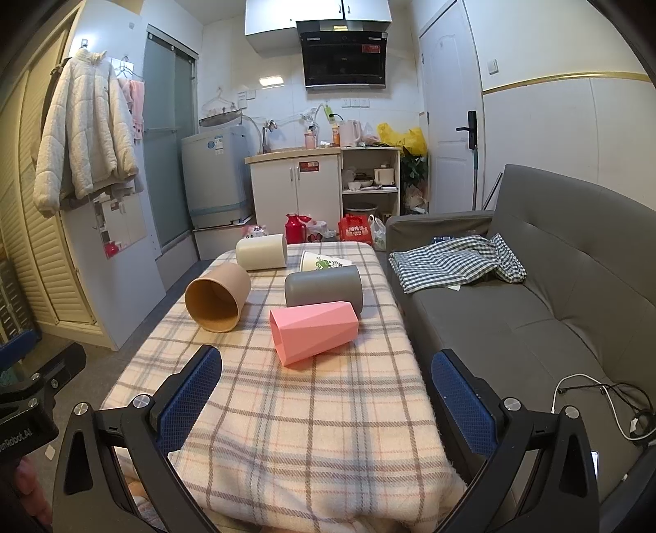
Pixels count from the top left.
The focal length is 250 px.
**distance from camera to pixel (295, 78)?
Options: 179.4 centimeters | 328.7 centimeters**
179.4 centimeters

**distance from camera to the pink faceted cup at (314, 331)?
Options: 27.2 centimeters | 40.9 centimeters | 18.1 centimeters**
27.2 centimeters

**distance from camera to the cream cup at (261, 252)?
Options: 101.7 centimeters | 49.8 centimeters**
49.8 centimeters

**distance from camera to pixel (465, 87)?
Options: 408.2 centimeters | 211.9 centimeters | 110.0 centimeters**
110.0 centimeters

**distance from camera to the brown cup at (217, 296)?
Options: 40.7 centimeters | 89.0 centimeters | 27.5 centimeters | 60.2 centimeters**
40.7 centimeters

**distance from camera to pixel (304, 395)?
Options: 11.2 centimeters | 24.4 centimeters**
24.4 centimeters

